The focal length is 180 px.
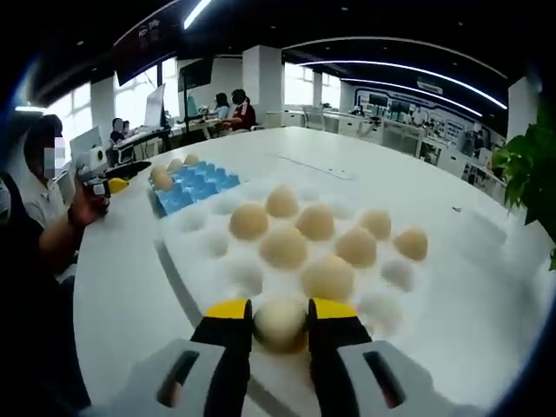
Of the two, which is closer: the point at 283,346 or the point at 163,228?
the point at 283,346

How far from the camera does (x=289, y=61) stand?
4.174 m

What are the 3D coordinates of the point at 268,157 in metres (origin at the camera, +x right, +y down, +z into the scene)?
(-0.038, -0.174, 0.532)

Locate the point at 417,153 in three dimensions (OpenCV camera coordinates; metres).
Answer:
(1.343, -0.611, 1.354)

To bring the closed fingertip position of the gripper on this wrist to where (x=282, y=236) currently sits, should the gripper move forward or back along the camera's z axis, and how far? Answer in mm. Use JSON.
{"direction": "forward", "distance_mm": 30}

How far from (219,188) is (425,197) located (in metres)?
0.458

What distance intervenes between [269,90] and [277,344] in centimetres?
484.2

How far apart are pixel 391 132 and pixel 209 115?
213.0 centimetres

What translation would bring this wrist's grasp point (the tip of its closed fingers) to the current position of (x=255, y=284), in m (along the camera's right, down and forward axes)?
(-0.031, 0.000, 0.012)

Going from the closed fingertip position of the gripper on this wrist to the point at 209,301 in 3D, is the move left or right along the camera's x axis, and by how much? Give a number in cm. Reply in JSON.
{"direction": "left", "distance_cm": 6.6}

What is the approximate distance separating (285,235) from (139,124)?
4811mm

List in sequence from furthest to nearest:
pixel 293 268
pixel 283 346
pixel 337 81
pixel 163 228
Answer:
pixel 337 81 > pixel 163 228 > pixel 293 268 > pixel 283 346

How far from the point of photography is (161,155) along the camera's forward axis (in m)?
0.676

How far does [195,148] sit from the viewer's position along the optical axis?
705 mm

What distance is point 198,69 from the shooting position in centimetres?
137.0

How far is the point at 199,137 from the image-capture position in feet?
7.087

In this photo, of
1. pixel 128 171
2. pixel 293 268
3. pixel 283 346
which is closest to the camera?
pixel 283 346

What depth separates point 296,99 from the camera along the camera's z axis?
524.5cm

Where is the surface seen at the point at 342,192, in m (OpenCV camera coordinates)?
(0.122, -0.045, 0.346)

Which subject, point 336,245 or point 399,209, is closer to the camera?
point 336,245

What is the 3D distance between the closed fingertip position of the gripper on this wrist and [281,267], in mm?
30

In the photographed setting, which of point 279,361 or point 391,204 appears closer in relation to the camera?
point 279,361

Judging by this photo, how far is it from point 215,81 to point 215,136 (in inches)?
116.31

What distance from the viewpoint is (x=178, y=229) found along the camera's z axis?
195 mm

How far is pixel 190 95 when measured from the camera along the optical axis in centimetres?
153.3

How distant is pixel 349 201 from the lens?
12.53 inches

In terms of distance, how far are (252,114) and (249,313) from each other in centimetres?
267.2
